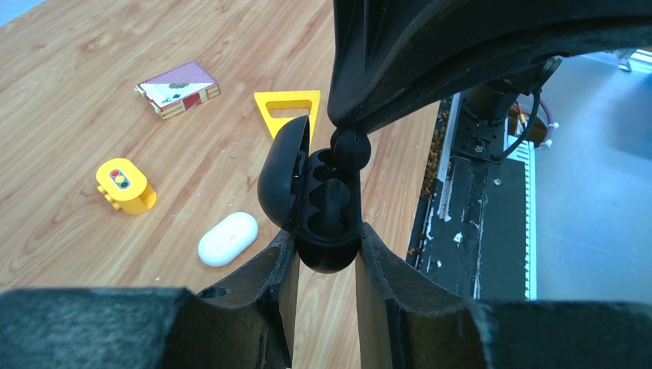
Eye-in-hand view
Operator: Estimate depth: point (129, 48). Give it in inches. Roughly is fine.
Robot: 21 inches.
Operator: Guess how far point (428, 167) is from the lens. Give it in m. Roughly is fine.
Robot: 0.45 meters.
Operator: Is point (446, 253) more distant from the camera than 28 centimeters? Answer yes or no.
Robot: Yes.
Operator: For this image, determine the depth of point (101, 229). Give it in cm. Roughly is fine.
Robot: 36 centimeters.
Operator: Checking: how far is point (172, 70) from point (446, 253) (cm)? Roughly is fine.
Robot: 45 centimeters.
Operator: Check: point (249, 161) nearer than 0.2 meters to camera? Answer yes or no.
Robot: No.
